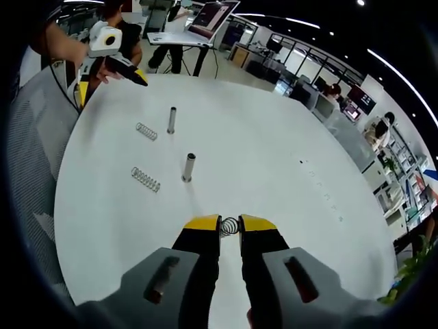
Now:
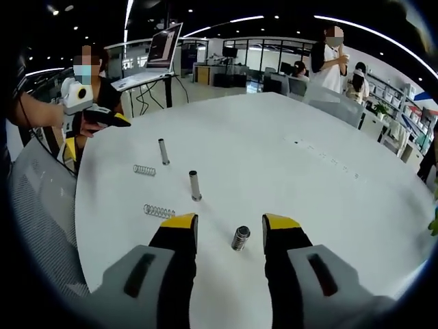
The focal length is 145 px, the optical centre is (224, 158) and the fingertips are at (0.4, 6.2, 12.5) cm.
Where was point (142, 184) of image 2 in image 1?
[139, 144]
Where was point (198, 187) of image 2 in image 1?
[191, 170]
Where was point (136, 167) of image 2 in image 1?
[140, 125]
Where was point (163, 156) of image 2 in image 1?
[170, 124]
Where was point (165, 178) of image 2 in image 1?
[164, 147]
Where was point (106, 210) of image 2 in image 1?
[95, 159]
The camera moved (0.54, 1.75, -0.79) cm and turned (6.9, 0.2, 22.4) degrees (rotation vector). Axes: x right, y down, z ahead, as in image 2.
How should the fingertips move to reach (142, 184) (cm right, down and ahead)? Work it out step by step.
In image 1: (139, 144)
Lens distortion: large, but it has little effect on this depth
Corrected for the turn = (139, 144) rotated by (-6.9, -0.2, -22.4) degrees = (142, 195)
Disparity in y = 195 - 184 = 11 px
Pixels from centre = 195 - 158 = 37 px
Depth = (focal length * move down - pixels from centre * move ahead) / disparity = (145 * 1.75 - 37 * (-0.79)) / 11 = (253.75 - (-29.23)) / 11 = 282.98 / 11 = 25.7 cm
Right of the camera ≈ -16.8 cm
Down from the camera ≈ 5.2 cm
Offset = (right, down, depth) - fingertips = (-16.8, 5.2, 25.7) - (0.4, 6.2, 12.5) = (-17.2, -1.0, 13.2) cm
Between the fingers? no
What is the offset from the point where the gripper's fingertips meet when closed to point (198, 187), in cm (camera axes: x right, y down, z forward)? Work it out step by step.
In image 1: (191, 170)
Lens distortion: small
Corrected for the turn = (191, 170) rotated by (-6.9, -0.2, -22.4) degrees = (200, 200)
Disparity in y = 200 - 187 = 13 px
Pixels from centre = 200 - 158 = 42 px
Depth = (focal length * move down - pixels from centre * move ahead) / disparity = (145 * 1.75 - 42 * (-0.79)) / 13 = (253.75 - (-33.18)) / 13 = 286.93 / 13 = 22.1 cm
Right of the camera ≈ -4.2 cm
Down from the camera ≈ 4.5 cm
Offset = (right, down, depth) - fingertips = (-4.2, 4.5, 22.1) - (0.4, 6.2, 12.5) = (-4.6, -1.7, 9.6) cm
Between the fingers? no
